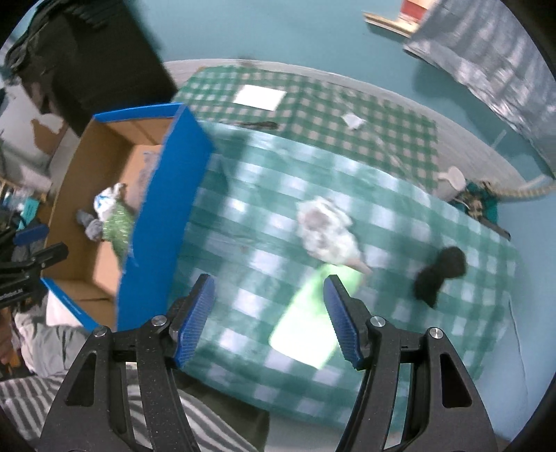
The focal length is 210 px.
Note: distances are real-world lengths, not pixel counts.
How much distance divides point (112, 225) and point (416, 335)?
1.145ft

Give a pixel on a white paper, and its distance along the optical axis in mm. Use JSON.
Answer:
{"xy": [259, 97], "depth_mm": 753}

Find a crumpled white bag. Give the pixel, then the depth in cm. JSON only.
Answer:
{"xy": [327, 236], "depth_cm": 23.1}

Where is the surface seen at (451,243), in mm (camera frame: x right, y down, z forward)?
(289, 29, 247)

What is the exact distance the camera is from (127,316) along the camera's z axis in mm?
184

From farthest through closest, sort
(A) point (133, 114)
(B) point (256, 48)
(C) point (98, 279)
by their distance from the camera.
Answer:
(B) point (256, 48) → (C) point (98, 279) → (A) point (133, 114)

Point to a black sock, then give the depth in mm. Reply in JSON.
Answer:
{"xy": [441, 271], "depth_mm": 213}

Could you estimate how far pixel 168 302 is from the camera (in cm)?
27.7

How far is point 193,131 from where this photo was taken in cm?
24.9

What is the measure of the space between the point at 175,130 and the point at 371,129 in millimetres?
704

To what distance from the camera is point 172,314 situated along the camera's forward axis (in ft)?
0.26

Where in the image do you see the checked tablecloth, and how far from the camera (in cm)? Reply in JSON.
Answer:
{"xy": [243, 195], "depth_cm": 29.9}

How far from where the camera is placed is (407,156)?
627 mm

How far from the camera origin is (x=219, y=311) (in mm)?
267

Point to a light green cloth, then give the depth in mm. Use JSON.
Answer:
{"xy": [309, 320], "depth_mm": 249}

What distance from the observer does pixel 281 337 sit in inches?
9.83

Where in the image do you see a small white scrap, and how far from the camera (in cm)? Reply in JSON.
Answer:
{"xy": [353, 120], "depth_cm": 66.9}

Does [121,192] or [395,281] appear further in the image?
[121,192]

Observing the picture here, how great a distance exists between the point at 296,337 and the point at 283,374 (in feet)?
0.20

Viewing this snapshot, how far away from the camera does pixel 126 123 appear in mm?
272

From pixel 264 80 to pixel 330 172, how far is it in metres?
0.72

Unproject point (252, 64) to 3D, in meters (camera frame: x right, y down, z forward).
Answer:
(-0.076, -0.716, 0.761)

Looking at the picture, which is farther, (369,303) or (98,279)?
(98,279)
